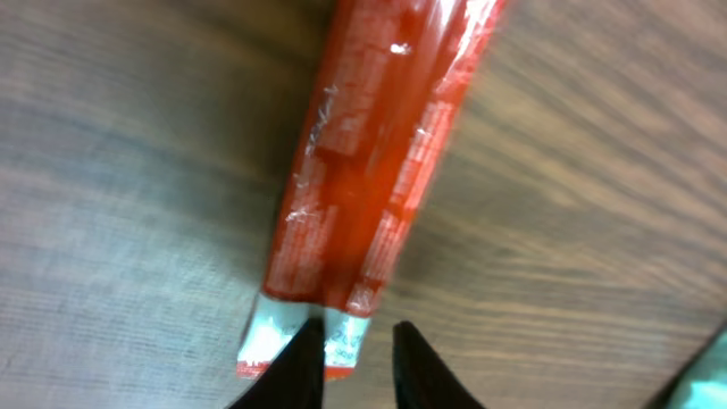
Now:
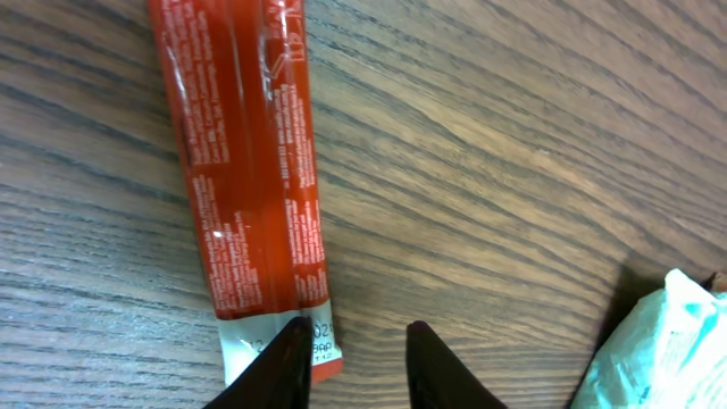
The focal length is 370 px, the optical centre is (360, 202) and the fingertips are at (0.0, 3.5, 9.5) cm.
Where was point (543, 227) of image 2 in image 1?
[717, 145]
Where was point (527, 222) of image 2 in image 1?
[701, 135]
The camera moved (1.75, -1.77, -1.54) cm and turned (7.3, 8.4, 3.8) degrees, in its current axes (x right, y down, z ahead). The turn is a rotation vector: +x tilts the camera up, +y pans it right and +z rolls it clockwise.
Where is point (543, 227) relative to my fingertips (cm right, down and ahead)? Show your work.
Match in image 1: (717, 145)
Lens distortion: small
Corrected for the turn = (717, 145) rotated by (-7.3, -8.4, -3.8) degrees = (618, 178)
Shift in x = 618 - 543 = 75 px
Pixels from centre = 618 - 360 = 258 px
Depth = (focal length * move right - pixels from centre * move ahead) / shift = (370 * 1.75 - 258 * (-1.54)) / 75 = (647.5 - (-397.32)) / 75 = 1044.82 / 75 = 13.9 cm
Right of the camera = (x - centre x) * depth / focal length = (543 - 360) * 13.9 / 370 = 6.9 cm
Down from the camera = (y - centre y) * depth / focal length = (227 - 202) * 13.9 / 370 = 0.9 cm
Offset = (right, down, depth) - fingertips = (6.9, 0.9, 13.9) - (0.0, 3.5, 9.5) = (6.9, -2.6, 4.4) cm
Would the fingertips close on that exact spot? no
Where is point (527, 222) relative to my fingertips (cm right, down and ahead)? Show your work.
Match in image 1: (701, 135)
Lens distortion: small
Corrected for the turn = (701, 135) rotated by (-7.3, -8.4, -3.8) degrees = (605, 170)
Shift in x = 605 - 527 = 78 px
Pixels from centre = 605 - 360 = 245 px
Depth = (focal length * move right - pixels from centre * move ahead) / shift = (370 * 1.75 - 245 * (-1.54)) / 78 = (647.5 - (-377.3)) / 78 = 1024.8 / 78 = 13.1 cm
Right of the camera = (x - centre x) * depth / focal length = (527 - 360) * 13.1 / 370 = 5.9 cm
Down from the camera = (y - centre y) * depth / focal length = (222 - 202) * 13.1 / 370 = 0.7 cm
Offset = (right, down, depth) - fingertips = (5.9, 0.7, 13.1) - (0.0, 3.5, 9.5) = (5.9, -2.8, 3.6) cm
Would the fingertips close on that exact spot? no
